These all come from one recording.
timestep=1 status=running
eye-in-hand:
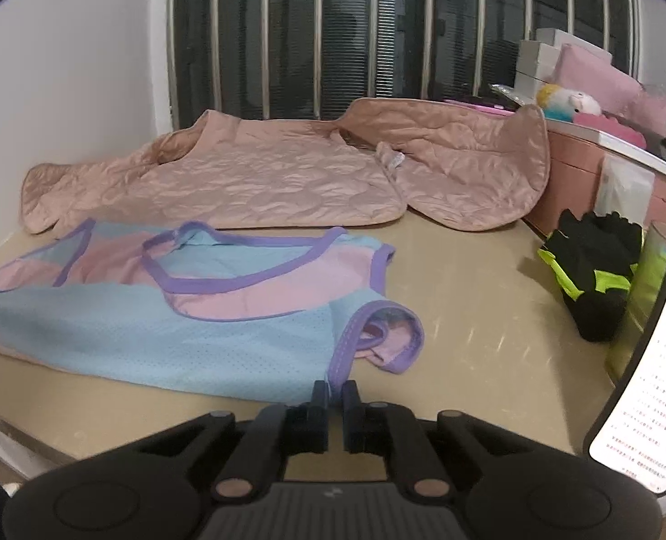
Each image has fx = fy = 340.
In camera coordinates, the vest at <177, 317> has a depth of 203 mm.
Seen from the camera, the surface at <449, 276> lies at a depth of 273 mm.
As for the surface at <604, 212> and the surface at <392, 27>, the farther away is the surface at <392, 27>.
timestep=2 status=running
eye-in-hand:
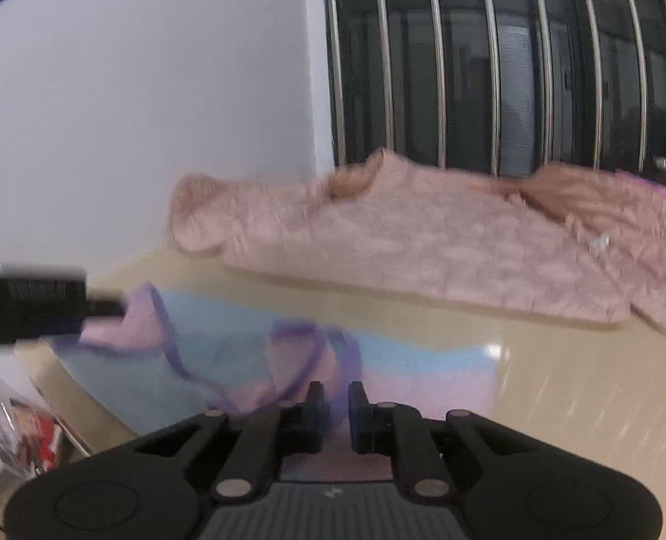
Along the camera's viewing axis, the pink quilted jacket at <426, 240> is 441 mm out.
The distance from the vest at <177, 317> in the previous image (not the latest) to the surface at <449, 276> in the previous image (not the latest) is 213 mm.
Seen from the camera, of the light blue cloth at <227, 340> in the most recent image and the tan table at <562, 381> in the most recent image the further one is the light blue cloth.
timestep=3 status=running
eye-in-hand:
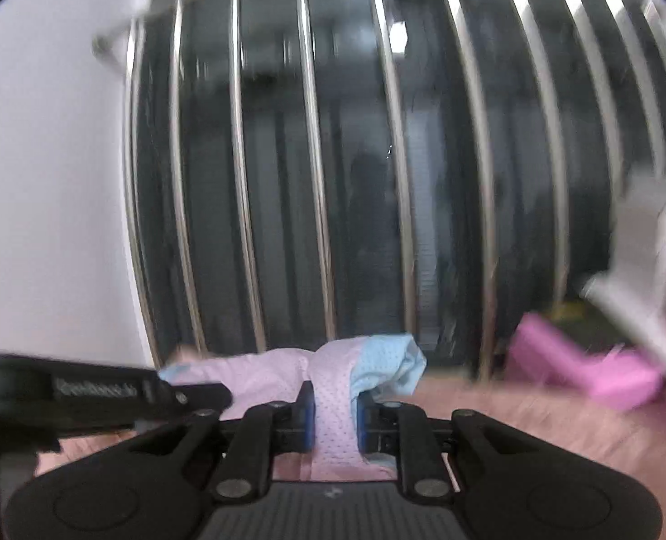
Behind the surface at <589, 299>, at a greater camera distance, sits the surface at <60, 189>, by 113 mm.
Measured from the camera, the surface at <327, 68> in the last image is 545 mm away.
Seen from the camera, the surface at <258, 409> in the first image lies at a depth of 148 mm.
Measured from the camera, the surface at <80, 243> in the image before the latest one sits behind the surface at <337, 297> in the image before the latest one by 72 mm.
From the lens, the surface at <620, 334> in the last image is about 299 mm away.
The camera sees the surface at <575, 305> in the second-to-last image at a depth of 271 mm.
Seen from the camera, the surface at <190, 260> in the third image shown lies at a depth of 591 mm.
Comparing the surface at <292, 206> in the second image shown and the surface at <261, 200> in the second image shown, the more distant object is the surface at <261, 200> in the second image shown.
